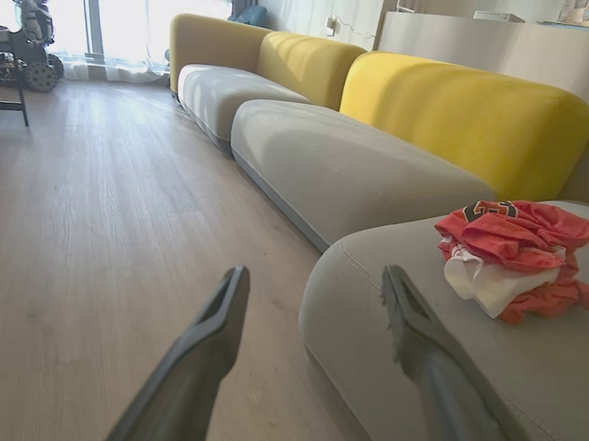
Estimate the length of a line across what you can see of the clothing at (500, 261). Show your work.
Physical size ~ 19.0 cm
Endpoints: (444, 272), (581, 246)
Size in the image = sqrt((581 - 444)**2 + (272 - 246)**2) = 139 px
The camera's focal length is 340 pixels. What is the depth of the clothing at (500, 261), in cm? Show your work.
Distance = focal length * physical size / size in the image = 340 * 19.0 / 139 = 46.5 cm
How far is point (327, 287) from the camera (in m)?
0.601
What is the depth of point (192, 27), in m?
2.444
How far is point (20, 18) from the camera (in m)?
2.183
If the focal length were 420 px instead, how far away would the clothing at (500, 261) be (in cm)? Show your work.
Distance = focal length * physical size / size in the image = 420 * 19.0 / 139 = 57.4 cm
